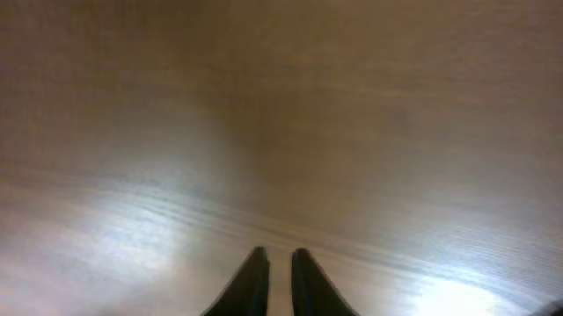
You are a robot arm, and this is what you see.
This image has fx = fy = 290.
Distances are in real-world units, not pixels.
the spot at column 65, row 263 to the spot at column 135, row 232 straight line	16.2cm
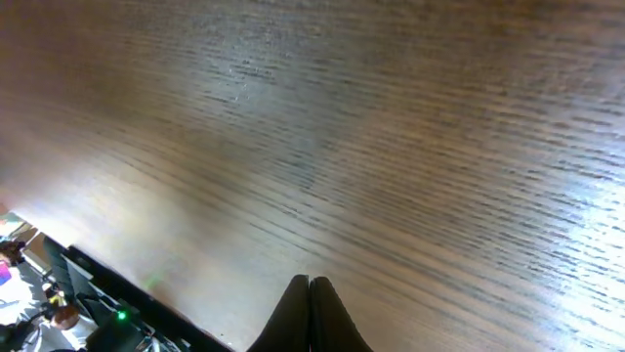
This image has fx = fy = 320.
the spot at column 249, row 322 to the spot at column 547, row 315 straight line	22.7cm
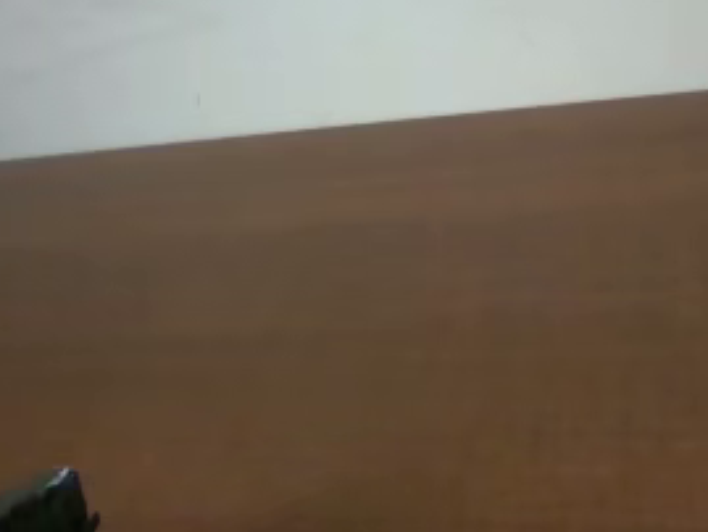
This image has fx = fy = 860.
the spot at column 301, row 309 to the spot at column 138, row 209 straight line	20.5cm
